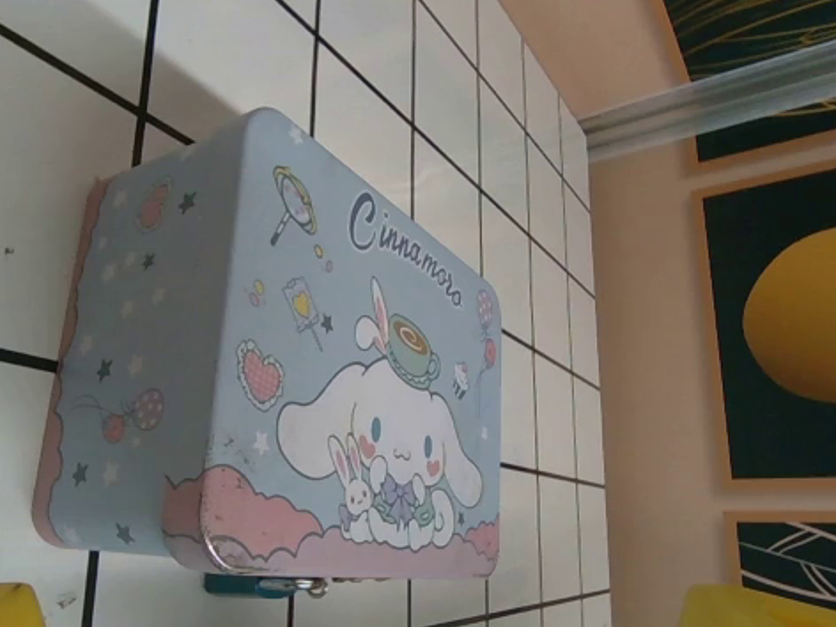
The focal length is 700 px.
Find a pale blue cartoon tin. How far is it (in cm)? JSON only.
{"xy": [277, 392], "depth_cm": 18.9}
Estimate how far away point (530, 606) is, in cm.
51.0
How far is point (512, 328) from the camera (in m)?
0.541
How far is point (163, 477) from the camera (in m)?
0.174
